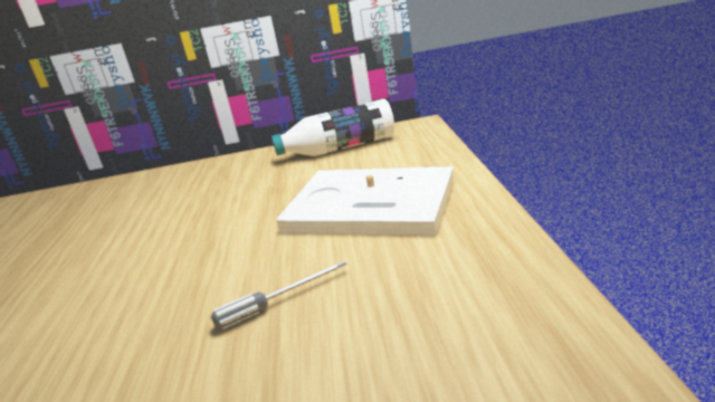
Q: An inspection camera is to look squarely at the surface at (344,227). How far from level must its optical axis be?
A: 0 degrees
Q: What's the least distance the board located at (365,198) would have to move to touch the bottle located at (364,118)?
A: 8.1 cm
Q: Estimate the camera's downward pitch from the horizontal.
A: 26 degrees
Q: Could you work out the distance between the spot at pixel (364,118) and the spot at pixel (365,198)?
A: 21.0 cm
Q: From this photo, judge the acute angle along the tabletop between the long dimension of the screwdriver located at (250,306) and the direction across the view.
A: 29 degrees
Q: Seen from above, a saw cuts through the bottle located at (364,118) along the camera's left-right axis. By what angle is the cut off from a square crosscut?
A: 78 degrees
